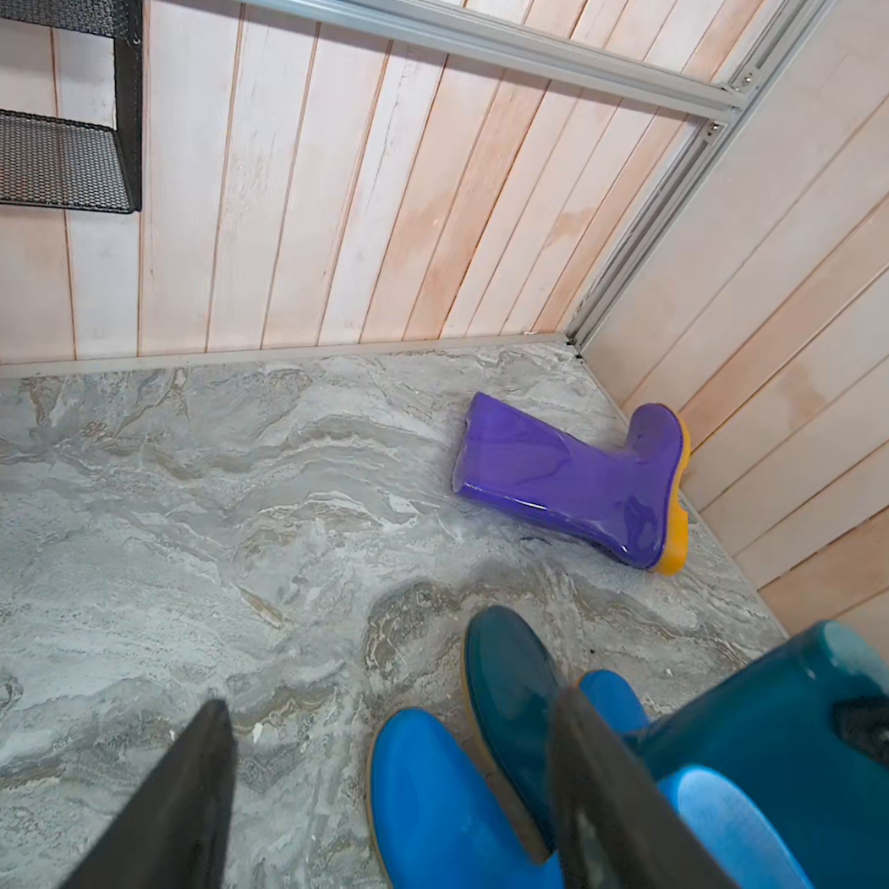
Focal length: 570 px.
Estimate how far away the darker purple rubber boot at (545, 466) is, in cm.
68.0
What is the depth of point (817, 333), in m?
0.689
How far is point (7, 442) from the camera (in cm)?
51.6
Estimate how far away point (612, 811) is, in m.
0.068
